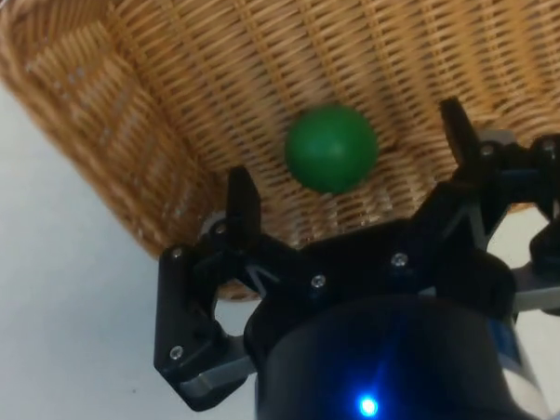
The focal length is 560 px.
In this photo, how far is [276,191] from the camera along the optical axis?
0.32 meters

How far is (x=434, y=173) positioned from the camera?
0.30 meters

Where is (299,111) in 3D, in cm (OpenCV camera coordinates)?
(1.0, -5.1, 29.4)

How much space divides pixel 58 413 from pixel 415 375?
43.6 centimetres

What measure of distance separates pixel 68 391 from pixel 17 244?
14.8cm

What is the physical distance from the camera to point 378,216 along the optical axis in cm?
31.0

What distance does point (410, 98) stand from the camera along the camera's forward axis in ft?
0.95

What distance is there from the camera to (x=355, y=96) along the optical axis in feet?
0.95

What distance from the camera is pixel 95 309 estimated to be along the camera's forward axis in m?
0.40

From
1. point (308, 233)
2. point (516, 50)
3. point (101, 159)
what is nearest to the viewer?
point (101, 159)

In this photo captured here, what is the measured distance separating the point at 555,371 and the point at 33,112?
404mm

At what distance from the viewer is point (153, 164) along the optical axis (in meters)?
0.28

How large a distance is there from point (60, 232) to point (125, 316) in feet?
0.26

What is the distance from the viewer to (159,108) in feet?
0.95

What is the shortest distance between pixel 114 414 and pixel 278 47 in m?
0.34

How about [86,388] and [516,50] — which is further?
[86,388]

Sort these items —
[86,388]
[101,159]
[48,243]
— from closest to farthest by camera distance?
1. [101,159]
2. [48,243]
3. [86,388]

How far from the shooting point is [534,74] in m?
0.29

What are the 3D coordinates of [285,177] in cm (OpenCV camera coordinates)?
(0.3, -1.8, 31.8)

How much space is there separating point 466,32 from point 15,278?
314mm

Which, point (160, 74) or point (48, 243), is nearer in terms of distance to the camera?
point (160, 74)

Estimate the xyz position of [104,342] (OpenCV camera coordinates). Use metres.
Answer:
(-0.129, 0.097, 0.415)

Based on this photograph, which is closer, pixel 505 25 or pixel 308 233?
pixel 505 25
